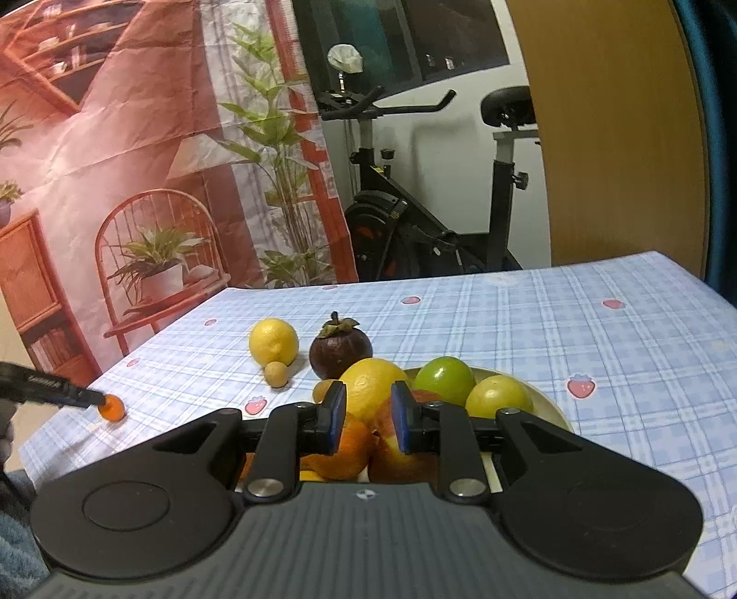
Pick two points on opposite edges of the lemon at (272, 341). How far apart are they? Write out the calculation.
Actual size ~ 5.0 cm
Opposite edges: (249, 343), (298, 339)
Size in pixels = sqrt((298 - 249)**2 + (343 - 339)**2) = 49 px
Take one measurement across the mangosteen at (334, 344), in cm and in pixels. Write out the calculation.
Actual size ~ 5.1 cm
Opposite edges: (310, 361), (359, 329)
Size in pixels = sqrt((359 - 310)**2 + (361 - 329)**2) = 59 px
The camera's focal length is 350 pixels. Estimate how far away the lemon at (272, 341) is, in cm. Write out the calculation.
Depth = focal length * actual size / size in pixels = 350 * 5.0 / 49 = 35.7 cm
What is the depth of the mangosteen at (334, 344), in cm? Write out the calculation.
Depth = focal length * actual size / size in pixels = 350 * 5.1 / 59 = 30.3 cm
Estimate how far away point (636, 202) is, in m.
0.392
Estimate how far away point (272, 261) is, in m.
1.091
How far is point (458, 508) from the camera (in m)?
0.049
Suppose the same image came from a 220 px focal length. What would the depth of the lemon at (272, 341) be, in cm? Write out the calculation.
Depth = focal length * actual size / size in pixels = 220 * 5.0 / 49 = 22.4 cm
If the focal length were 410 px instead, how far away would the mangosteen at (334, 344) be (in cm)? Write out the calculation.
Depth = focal length * actual size / size in pixels = 410 * 5.1 / 59 = 35.4 cm
